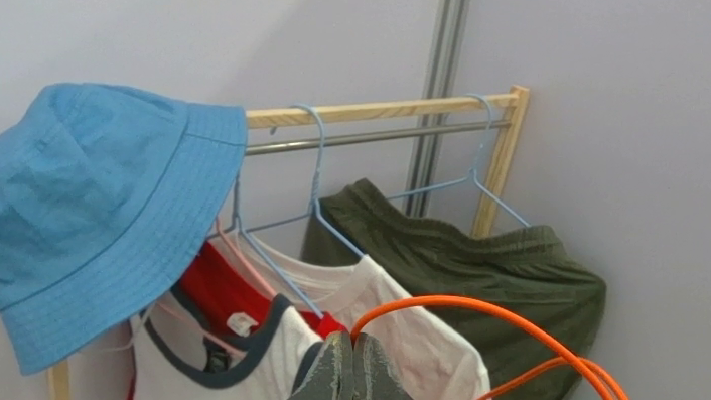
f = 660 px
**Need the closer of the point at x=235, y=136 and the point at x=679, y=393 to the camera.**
the point at x=235, y=136

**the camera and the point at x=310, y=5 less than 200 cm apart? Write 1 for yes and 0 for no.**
1

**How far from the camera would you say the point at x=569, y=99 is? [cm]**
83.1 cm

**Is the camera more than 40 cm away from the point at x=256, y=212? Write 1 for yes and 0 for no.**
1

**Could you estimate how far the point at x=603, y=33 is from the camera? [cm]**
78.9 cm

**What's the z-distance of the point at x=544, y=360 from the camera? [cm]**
84.2 cm

